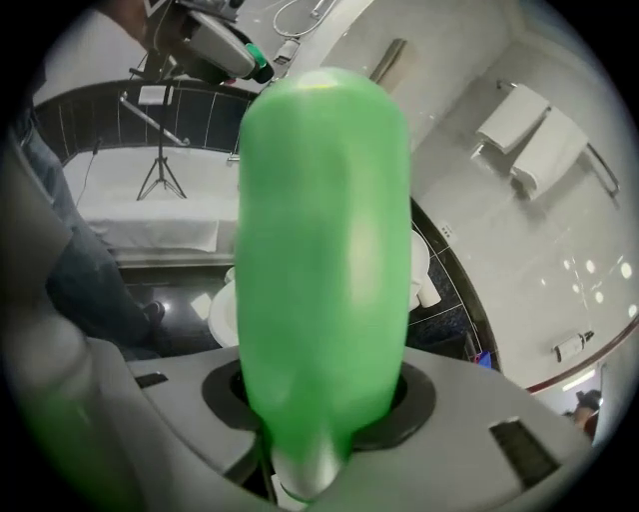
[request] Checking: how far is the spot at (x=444, y=233) from my camera right now? Measure in cm.
[reply] 51.7cm
[request] In this photo, does the spot at (x=373, y=273) lie less than 10cm from the point the shot was taken from?
[reply] yes
[request] Tell me the distance from the viewpoint to the spot at (x=224, y=232). Measure in cm.
[reply] 67.8cm
[request] Compare the depth of the spot at (x=413, y=160) and the bottle located at (x=325, y=249); which is closer to the camera?
[reply] the bottle located at (x=325, y=249)
[request] Depth to the spot at (x=260, y=200), please. Measure in cm.
[reply] 5.0cm
[request] Which has the larger distance to the camera, the spot at (x=420, y=177) or the spot at (x=267, y=171)?
[reply] the spot at (x=420, y=177)
[request] Please compute the straight-line distance between the spot at (x=373, y=273) and the bottle located at (x=325, y=249). Measure in cm.
[reply] 1.8cm
